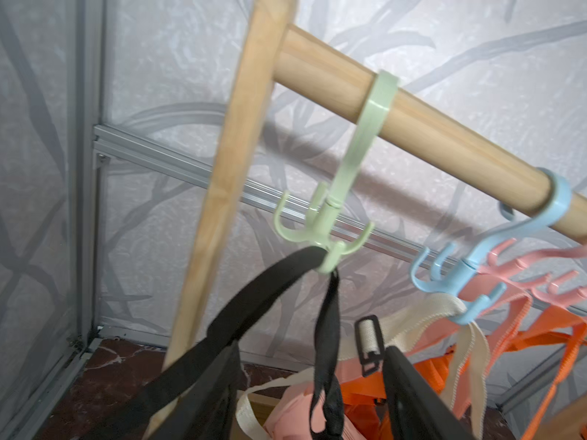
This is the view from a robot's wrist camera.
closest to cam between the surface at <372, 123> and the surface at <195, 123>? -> The surface at <372, 123>
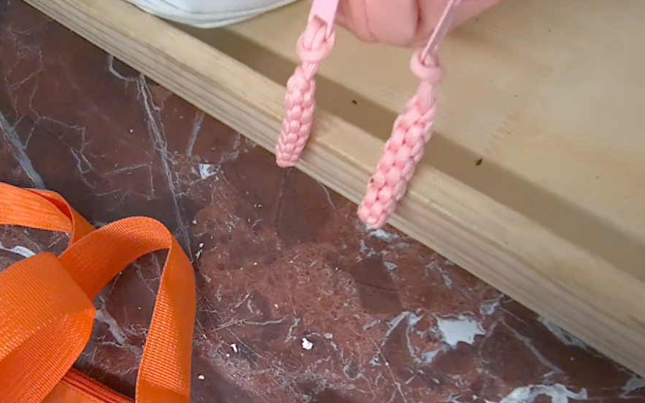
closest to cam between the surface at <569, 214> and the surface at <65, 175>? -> The surface at <569, 214>
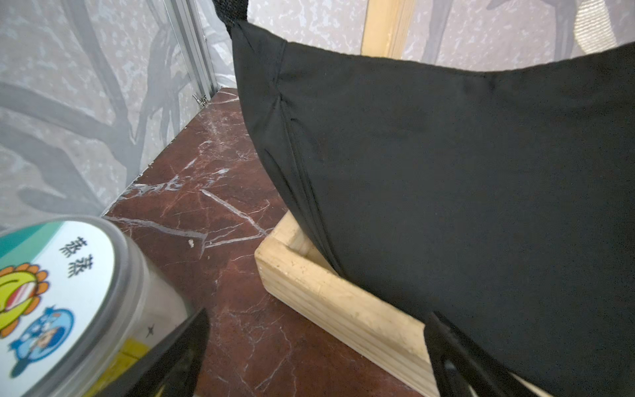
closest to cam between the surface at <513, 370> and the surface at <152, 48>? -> The surface at <513, 370>
